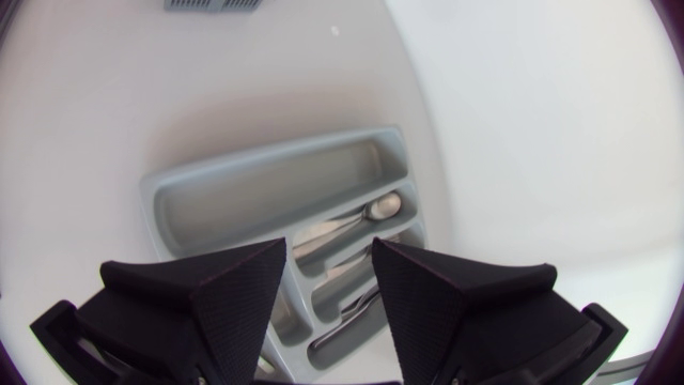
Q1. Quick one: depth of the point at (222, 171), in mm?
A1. 237 millimeters, roughly.

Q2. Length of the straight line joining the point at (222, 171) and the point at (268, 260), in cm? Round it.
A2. I'd say 17 centimeters.

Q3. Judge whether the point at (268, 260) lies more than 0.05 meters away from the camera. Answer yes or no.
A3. yes

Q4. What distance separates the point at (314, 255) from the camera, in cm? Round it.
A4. I'd estimate 30 centimeters.

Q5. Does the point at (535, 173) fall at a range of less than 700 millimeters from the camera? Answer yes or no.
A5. yes

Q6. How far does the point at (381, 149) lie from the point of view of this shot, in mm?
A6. 391 millimeters.

